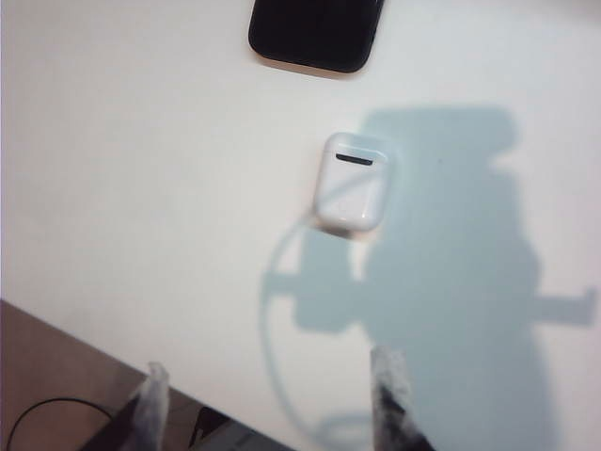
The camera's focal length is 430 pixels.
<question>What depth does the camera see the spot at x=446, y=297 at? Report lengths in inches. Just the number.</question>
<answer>9.8</answer>
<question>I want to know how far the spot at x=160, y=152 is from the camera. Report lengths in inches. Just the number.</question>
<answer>12.4</answer>
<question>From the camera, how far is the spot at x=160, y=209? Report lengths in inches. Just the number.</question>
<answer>12.4</answer>
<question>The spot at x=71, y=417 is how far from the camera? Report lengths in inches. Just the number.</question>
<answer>45.7</answer>
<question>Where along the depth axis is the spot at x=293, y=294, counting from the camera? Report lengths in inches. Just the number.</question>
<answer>11.0</answer>
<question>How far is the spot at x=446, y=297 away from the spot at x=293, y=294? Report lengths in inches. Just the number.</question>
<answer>3.7</answer>
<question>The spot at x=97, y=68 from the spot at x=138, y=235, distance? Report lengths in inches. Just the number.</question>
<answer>5.3</answer>
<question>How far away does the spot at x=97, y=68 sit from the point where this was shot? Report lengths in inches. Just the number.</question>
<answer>13.2</answer>
